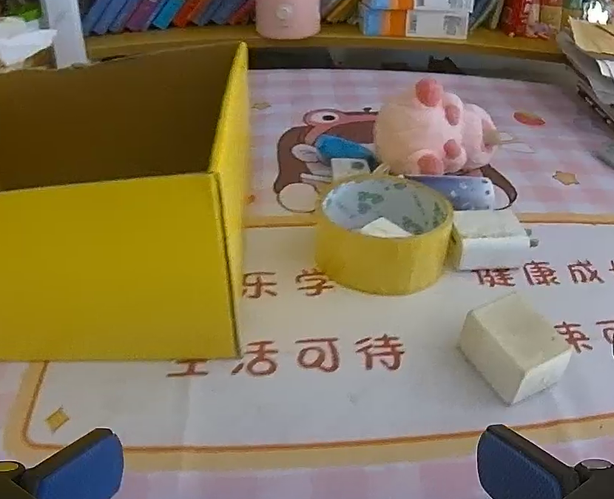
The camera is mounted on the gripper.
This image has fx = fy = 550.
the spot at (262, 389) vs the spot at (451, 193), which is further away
spot at (451, 193)
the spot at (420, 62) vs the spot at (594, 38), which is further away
spot at (420, 62)
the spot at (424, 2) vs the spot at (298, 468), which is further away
spot at (424, 2)
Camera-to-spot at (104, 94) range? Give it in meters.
0.407
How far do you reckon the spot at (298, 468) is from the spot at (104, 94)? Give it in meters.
0.318
